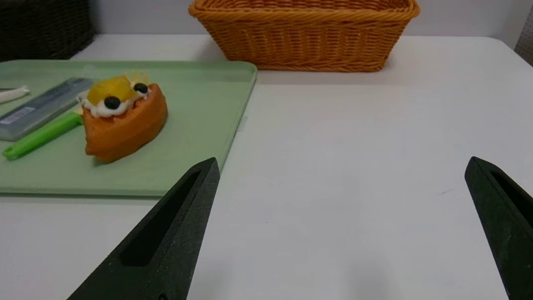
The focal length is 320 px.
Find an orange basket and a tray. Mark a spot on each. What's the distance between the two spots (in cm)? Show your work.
Orange basket: pixel (306, 33), depth ≈ 40.6 cm
Tray: pixel (200, 125), depth ≈ 35.3 cm
Difference in the image plane ≈ 17.0 cm
Depth difference = 40.6 - 35.3 = 5.3 cm
Distance = √(difference in the image plane² + depth difference²) = √(17.0² + 5.3²) = 17.8 cm
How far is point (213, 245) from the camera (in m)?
0.24
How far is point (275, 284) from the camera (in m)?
0.21
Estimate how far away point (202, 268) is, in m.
0.22
